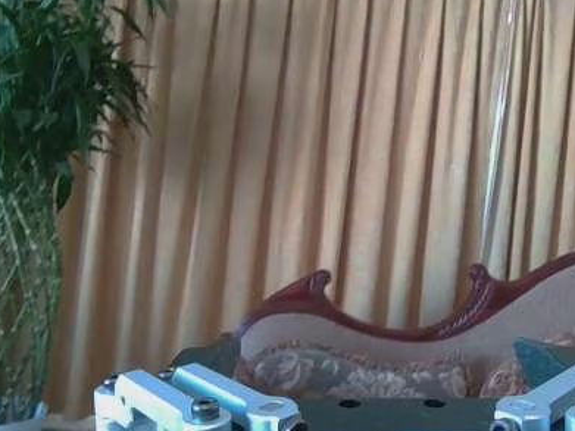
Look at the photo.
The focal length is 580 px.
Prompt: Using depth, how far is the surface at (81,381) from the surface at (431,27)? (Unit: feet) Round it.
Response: 7ft

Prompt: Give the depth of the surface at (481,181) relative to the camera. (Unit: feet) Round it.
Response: 8ft

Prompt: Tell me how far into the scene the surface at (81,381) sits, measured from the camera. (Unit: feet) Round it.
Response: 9ft

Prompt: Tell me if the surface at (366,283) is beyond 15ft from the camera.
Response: no

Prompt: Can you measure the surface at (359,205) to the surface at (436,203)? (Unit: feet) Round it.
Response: 1ft

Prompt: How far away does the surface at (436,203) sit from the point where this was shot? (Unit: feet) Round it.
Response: 8ft

